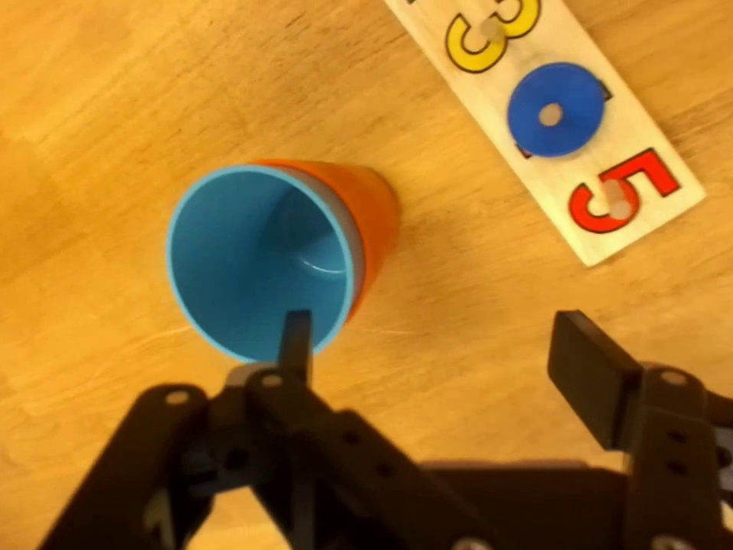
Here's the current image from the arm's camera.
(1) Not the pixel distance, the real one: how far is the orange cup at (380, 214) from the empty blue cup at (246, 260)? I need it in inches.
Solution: 2.5
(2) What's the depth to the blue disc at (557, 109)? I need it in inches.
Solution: 9.1
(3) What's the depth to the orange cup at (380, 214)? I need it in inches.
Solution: 9.6
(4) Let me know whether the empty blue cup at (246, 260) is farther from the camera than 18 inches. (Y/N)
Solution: N.
